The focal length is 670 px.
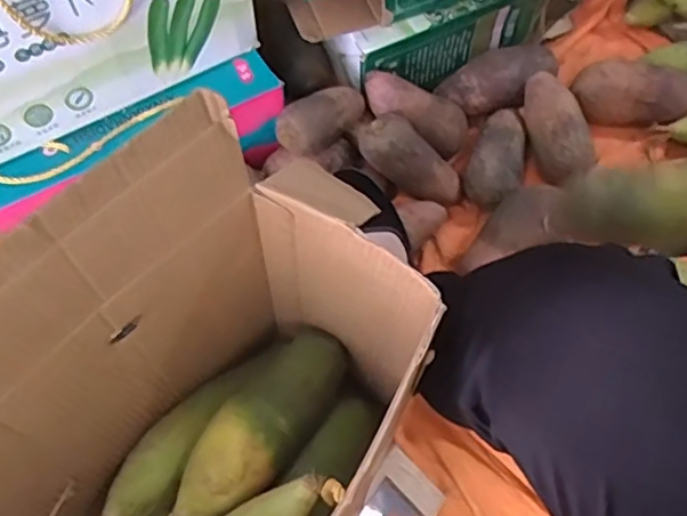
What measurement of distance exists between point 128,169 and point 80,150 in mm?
448

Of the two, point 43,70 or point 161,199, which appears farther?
point 43,70

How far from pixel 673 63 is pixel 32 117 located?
81.8 cm

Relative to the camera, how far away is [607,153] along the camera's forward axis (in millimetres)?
870

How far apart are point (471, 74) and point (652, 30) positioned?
310 millimetres

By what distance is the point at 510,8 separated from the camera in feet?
2.762

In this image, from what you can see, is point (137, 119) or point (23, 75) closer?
point (23, 75)

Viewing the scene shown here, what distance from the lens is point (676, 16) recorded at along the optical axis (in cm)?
95.1

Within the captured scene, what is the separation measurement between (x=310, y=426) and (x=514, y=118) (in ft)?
1.680

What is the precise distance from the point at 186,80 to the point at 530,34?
485 mm

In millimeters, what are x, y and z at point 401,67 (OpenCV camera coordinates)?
(71, -235, 822)

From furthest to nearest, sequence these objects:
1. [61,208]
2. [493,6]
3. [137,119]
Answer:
1. [493,6]
2. [137,119]
3. [61,208]

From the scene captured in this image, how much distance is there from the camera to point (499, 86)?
2.795 feet

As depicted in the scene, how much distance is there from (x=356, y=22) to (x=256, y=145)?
0.621 feet

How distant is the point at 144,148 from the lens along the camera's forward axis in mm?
310

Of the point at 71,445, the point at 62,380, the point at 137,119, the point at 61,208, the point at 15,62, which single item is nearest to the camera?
the point at 61,208

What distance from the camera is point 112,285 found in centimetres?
35.7

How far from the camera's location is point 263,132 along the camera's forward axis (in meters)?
0.768

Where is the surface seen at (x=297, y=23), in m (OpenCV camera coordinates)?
(-0.055, -0.278, 0.790)

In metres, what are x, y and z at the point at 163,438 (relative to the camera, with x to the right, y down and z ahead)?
(-0.130, 0.131, 0.483)

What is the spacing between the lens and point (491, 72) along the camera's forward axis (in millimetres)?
860

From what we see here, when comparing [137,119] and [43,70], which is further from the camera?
[137,119]

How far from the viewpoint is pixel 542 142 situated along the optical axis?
817 millimetres
